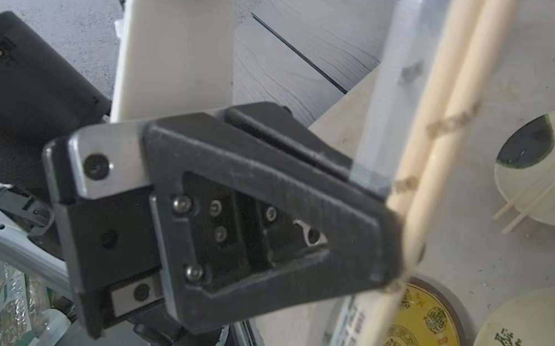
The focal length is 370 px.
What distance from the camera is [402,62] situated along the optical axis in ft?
0.225

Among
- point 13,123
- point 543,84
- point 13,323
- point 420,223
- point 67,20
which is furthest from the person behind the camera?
point 13,323

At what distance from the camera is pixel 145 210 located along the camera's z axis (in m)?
0.125

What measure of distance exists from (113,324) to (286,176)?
81mm

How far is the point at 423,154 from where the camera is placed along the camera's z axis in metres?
0.070

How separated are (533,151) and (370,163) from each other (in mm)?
419

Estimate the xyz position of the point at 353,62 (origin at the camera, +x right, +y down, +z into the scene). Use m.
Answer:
(0.151, -0.206, 0.739)

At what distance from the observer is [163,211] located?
0.117 metres

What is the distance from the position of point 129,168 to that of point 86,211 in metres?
0.019

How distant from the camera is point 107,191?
110 millimetres

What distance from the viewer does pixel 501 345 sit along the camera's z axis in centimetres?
32.5

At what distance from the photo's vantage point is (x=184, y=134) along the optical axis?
10.3 centimetres

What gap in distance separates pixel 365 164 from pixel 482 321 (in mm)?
340

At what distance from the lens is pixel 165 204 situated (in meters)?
0.116

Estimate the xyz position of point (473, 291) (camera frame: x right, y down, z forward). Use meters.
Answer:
(0.192, 0.108, 0.371)

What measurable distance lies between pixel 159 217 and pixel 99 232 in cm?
1.9

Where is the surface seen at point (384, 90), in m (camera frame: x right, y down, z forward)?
(0.021, -0.015, 0.074)

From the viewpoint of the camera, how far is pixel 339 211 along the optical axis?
8.1cm

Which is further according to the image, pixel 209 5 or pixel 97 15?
pixel 97 15

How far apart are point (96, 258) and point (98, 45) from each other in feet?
1.862

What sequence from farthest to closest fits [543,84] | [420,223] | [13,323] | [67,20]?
[13,323], [67,20], [543,84], [420,223]

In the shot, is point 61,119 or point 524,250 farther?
point 524,250

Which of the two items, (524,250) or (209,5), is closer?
(209,5)
